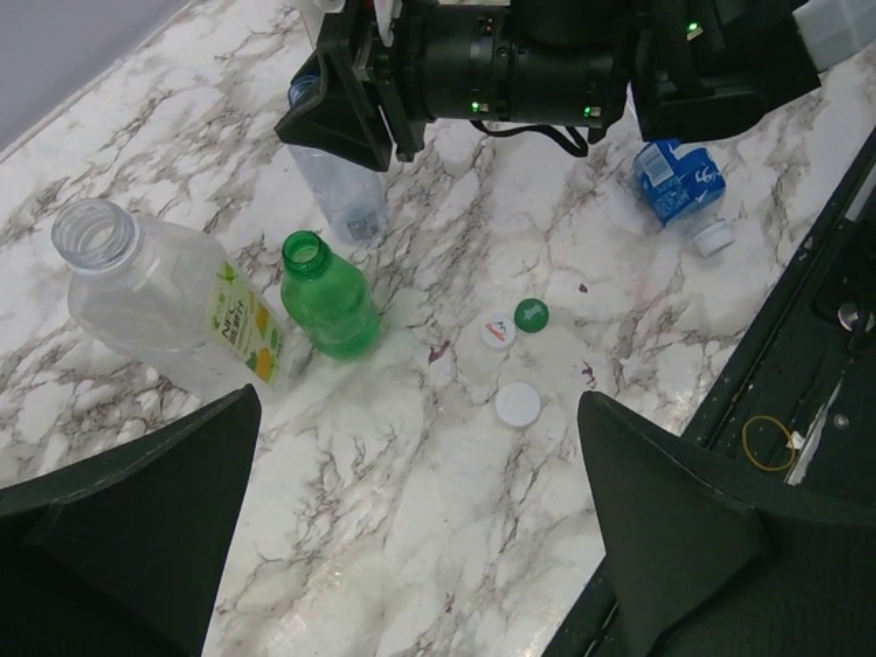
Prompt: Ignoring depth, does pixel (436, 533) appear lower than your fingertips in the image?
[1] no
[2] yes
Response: 2

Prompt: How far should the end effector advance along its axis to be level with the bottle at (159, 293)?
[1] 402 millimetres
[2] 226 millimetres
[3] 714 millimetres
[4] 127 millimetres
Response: 4

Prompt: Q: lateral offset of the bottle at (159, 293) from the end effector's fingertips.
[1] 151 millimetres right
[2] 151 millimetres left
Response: 2

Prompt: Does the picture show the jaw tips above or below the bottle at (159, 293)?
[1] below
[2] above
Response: 1

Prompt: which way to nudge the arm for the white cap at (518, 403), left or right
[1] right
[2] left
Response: 1

